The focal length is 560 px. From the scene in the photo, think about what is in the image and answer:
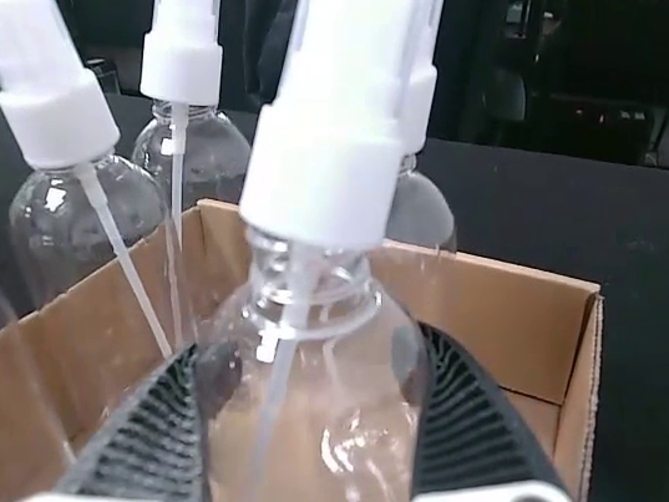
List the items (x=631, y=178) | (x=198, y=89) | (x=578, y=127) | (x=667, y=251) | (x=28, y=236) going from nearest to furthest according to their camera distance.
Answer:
(x=28, y=236), (x=198, y=89), (x=667, y=251), (x=631, y=178), (x=578, y=127)

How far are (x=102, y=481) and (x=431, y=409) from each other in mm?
54

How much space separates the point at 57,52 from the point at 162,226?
50 millimetres

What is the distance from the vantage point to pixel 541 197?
0.990ft

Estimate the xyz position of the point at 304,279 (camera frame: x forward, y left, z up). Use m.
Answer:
(0.101, 0.005, -0.005)

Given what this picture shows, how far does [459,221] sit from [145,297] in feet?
0.578

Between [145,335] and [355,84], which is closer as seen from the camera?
[355,84]

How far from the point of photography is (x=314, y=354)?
0.103 meters

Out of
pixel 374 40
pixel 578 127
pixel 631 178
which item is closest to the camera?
pixel 374 40

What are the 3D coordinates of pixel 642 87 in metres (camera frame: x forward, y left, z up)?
(1.478, -0.809, 0.430)

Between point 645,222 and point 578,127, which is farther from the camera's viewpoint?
point 578,127

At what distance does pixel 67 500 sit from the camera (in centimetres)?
7.9

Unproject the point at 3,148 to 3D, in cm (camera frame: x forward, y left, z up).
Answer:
(39.2, 22.8, 7.0)

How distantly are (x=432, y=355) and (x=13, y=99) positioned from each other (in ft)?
0.344

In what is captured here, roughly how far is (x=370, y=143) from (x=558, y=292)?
10.6cm

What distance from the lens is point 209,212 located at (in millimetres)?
196

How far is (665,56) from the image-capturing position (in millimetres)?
1425

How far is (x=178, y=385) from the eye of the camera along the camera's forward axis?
0.106 meters

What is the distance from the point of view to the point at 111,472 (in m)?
0.086

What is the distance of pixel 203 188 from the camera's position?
180 mm

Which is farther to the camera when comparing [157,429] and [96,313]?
[96,313]

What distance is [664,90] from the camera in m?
1.474
